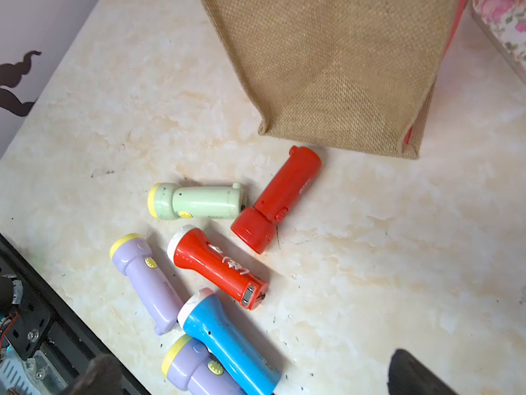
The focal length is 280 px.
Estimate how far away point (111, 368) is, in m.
0.092
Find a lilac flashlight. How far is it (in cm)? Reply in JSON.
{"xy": [194, 371], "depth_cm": 27.8}
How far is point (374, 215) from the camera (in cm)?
29.8
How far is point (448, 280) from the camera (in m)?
0.261
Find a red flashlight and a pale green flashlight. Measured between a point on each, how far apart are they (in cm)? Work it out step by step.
Red flashlight: at (254, 226), depth ≈ 29.5 cm
Pale green flashlight: at (175, 202), depth ≈ 34.0 cm
Offset in the image plane ≈ 10.0 cm
Depth offset = 34.0 − 29.5 = 4.5 cm
Total distance = √(offset in the image plane² + depth offset²) = √(10.0² + 4.5²) = 11.0 cm
